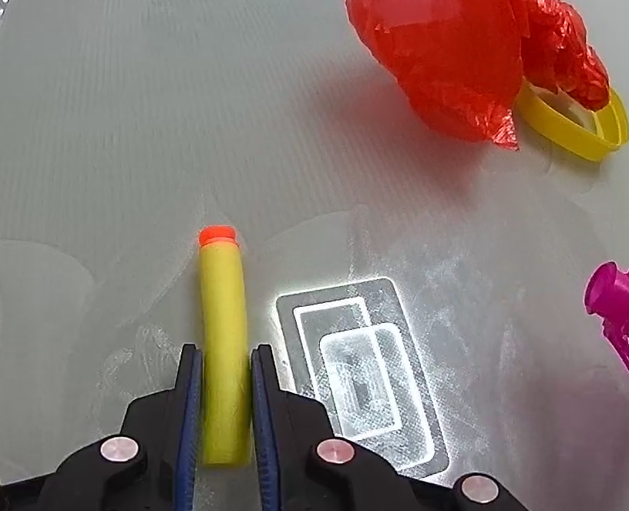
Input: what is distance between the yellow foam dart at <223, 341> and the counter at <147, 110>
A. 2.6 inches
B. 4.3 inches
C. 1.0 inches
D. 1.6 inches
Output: B
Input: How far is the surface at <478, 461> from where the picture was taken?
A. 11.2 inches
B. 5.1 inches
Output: B
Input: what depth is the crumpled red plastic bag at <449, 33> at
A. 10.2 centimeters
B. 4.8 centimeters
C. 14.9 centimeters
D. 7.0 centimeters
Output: C
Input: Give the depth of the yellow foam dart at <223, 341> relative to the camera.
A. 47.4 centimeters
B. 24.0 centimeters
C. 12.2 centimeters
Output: C
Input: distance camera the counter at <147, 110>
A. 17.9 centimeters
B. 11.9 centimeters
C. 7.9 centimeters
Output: A
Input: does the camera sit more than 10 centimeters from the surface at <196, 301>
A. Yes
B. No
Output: A
